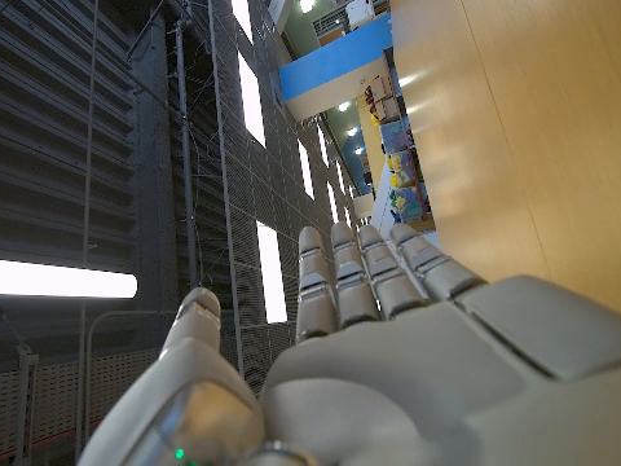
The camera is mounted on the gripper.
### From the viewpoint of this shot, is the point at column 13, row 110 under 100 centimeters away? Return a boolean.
False

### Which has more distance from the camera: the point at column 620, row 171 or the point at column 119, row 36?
The point at column 119, row 36

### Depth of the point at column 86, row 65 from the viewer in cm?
329 centimeters

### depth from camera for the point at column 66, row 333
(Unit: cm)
196 centimeters

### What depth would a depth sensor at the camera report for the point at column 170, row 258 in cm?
358 centimeters

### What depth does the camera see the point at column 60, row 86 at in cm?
296 centimeters

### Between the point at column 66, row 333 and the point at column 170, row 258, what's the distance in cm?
167 centimeters

